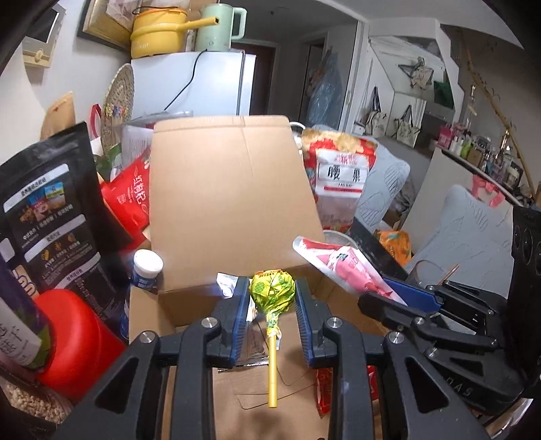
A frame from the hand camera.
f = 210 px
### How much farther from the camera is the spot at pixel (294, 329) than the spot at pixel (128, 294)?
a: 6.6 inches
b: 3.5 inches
b

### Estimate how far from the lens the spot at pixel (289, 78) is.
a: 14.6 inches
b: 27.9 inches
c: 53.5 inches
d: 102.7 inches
d

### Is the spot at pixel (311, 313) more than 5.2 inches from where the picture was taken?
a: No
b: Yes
a

